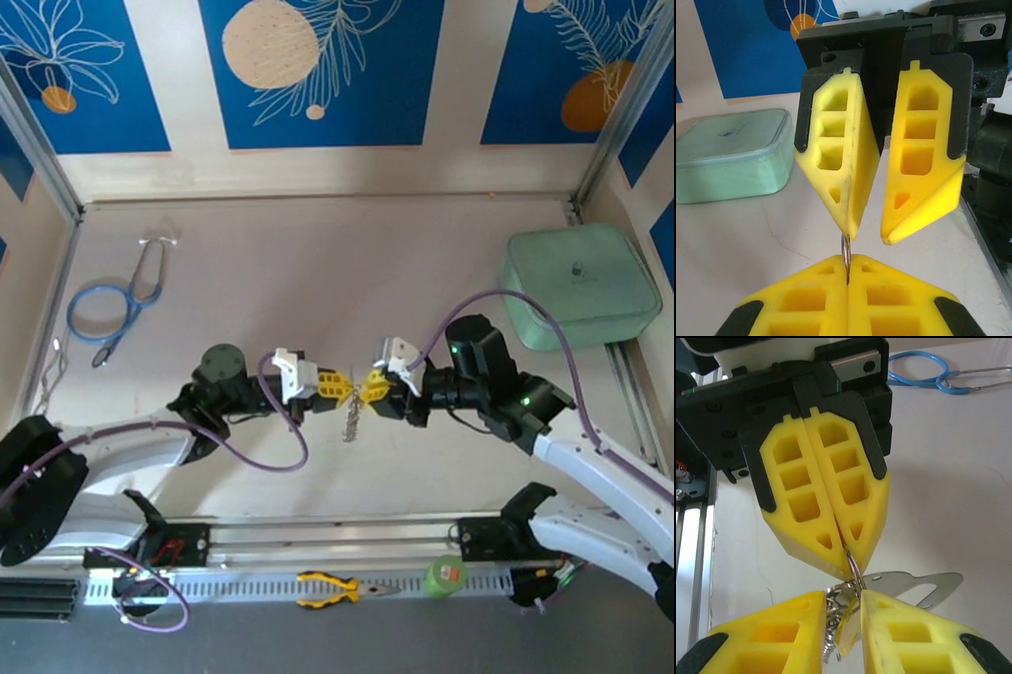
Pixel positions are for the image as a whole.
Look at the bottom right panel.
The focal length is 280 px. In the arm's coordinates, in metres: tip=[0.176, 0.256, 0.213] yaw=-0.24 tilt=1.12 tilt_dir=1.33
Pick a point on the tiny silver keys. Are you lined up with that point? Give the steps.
Tiny silver keys: at (832, 612)
Spot straight below the gripper: (843, 628)
Error right in the image ≈ -0.006 m
Error up in the image ≈ 0.006 m
Image right, in the arm's axes = (cos(yaw), sin(yaw)) = (cos(-0.24), sin(-0.24)) = (0.971, -0.238)
Image up, in the arm's axes = (-sin(yaw), cos(yaw)) = (0.238, 0.971)
Move = error right * image right + error up * image up = -0.006 * (0.971, -0.238) + 0.006 * (0.238, 0.971) = (-0.004, 0.007) m
Goal = tip + move = (0.176, 0.256) + (-0.004, 0.007) = (0.172, 0.263) m
Length of the move = sqrt((-0.004)^2 + 0.007^2) = 0.008 m
Lined up (within 0.02 m)? 0.008 < 0.02, so yes
